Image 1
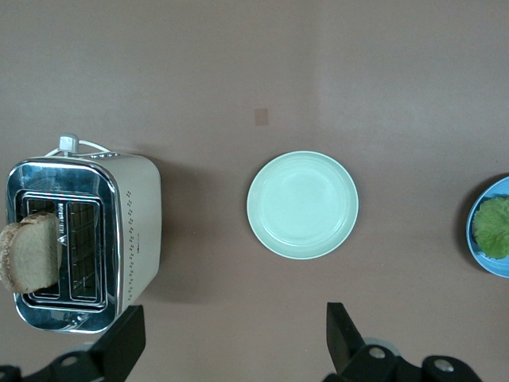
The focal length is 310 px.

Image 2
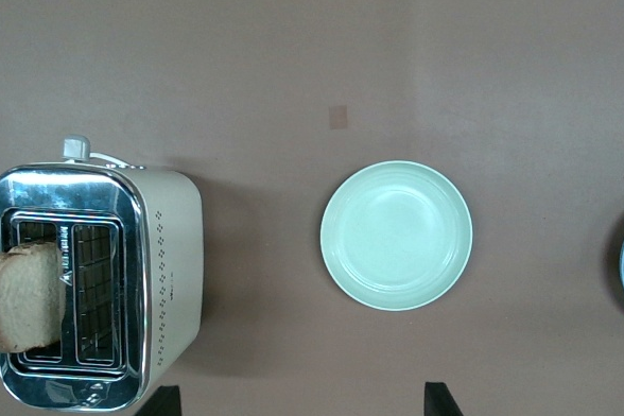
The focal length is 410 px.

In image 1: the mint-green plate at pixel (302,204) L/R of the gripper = right
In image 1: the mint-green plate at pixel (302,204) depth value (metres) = 0.569
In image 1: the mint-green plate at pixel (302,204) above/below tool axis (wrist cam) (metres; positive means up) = +0.009
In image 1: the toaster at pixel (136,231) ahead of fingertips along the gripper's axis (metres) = 0.291
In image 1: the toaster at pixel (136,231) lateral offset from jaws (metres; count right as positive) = -0.169
